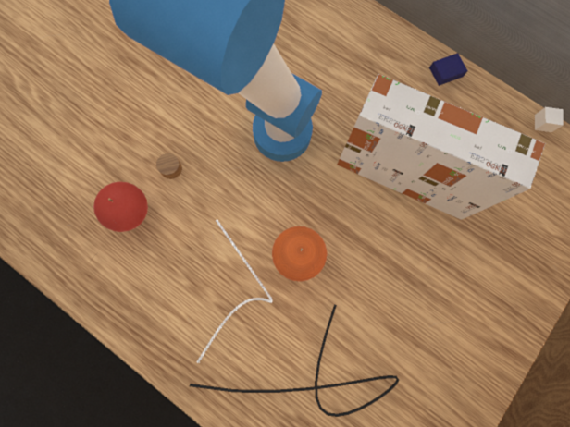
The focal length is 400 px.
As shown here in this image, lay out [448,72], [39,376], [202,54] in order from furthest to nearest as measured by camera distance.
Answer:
[39,376] > [448,72] > [202,54]

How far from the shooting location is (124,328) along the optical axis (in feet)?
1.799

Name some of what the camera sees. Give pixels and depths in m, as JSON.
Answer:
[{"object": "cube", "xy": [549, 119], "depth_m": 0.605}, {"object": "box", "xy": [438, 151], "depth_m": 0.445}]

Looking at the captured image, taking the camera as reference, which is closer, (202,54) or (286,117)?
(202,54)

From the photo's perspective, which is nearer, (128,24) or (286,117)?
(128,24)

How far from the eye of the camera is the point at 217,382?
537 mm

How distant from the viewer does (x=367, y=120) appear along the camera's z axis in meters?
0.450

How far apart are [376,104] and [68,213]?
45.2 centimetres

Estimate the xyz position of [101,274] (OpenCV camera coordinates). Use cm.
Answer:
(-25.8, 8.6, 56.3)

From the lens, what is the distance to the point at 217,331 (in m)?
0.548

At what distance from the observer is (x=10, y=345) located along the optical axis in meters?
0.810

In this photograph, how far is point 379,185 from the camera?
60.3cm

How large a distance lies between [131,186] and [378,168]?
338 mm

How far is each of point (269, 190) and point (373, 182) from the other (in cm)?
15.6

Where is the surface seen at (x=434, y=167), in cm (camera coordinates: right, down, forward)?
(17.9, -5.5, 48.4)

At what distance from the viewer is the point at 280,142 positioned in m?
0.576

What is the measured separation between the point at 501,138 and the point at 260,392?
0.428 m

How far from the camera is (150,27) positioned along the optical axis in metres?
0.213
